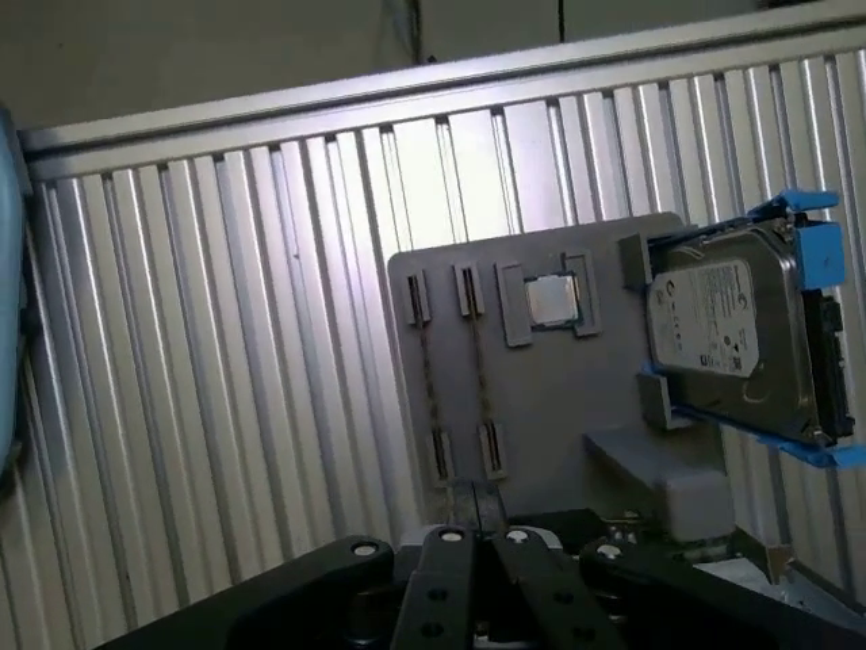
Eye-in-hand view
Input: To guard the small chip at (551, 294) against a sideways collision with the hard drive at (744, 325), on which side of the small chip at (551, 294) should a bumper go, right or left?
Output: Right.
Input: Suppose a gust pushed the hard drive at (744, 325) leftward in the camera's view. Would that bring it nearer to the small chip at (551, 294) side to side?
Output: Yes.
